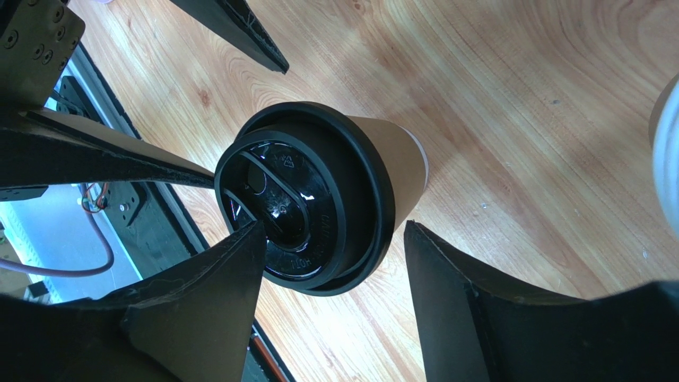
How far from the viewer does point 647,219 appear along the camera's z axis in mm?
160

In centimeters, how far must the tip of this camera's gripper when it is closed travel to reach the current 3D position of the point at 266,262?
3.3

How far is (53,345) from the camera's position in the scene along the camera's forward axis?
4.4cm

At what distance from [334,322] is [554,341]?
0.830 ft

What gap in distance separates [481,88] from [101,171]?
0.592ft

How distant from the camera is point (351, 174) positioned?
127mm

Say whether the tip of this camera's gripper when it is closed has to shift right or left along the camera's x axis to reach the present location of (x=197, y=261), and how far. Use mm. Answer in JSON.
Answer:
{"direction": "left", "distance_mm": 39}

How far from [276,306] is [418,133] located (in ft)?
0.694

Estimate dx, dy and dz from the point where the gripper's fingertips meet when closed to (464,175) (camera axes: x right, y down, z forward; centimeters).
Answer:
(7.7, -2.6, 5.2)

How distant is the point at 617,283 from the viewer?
0.564ft

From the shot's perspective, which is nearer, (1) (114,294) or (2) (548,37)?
(1) (114,294)

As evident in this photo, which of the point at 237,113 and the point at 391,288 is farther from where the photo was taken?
the point at 237,113

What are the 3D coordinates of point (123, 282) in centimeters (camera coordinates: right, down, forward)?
(-30.3, 13.3, 48.6)

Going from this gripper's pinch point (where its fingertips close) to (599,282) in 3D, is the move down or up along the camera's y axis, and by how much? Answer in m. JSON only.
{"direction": "down", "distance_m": 0.031}

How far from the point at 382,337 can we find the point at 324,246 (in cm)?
16.3

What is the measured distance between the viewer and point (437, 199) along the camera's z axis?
8.39 inches

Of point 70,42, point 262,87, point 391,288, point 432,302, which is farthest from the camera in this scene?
point 262,87

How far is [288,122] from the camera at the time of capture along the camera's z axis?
0.453 ft

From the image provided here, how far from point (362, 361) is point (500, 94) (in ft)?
0.738

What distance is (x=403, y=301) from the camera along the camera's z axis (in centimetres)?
24.4

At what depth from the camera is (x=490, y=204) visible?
19.6 cm

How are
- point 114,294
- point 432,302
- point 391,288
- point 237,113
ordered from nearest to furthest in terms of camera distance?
point 114,294
point 432,302
point 391,288
point 237,113

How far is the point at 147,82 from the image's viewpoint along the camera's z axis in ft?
1.157

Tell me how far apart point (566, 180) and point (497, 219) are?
0.132 ft

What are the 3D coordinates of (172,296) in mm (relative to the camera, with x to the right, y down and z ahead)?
(-34, 22, 71)

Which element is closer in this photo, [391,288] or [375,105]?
[375,105]

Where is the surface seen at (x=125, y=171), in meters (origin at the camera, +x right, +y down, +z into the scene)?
(-0.075, -0.007, 0.121)
